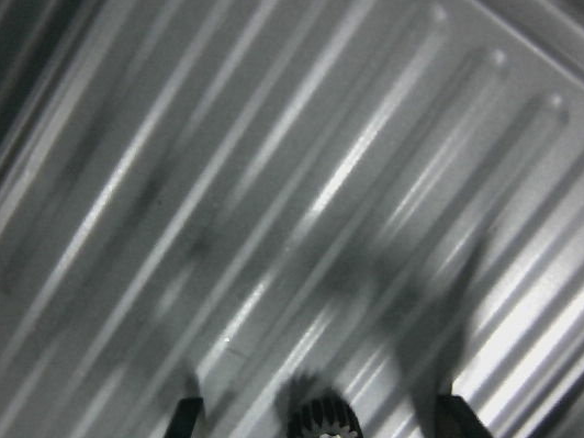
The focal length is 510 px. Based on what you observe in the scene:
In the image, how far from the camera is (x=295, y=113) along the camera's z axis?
136mm

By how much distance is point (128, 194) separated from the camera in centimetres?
13.9

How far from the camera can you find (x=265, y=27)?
13.3 cm

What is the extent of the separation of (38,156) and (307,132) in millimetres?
73

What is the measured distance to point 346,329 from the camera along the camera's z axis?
14.5 cm

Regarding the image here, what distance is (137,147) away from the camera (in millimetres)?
137

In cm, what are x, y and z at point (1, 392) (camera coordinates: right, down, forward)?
(-8.6, 5.1, 14.8)

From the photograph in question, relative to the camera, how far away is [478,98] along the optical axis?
0.136 meters

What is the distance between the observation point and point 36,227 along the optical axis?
5.53 inches

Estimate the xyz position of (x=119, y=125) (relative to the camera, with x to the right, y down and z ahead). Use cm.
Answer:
(-4.6, -2.5, 13.6)

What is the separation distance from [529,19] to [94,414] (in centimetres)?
16.2

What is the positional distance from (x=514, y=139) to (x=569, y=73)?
21 mm

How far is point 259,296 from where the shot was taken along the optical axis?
0.144 meters

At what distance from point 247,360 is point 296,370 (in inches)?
0.58

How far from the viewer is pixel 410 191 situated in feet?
0.457

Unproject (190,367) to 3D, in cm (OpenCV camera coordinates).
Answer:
(-3.0, 4.3, 14.7)

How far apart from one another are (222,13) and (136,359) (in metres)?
0.098

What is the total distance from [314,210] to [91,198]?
0.061m
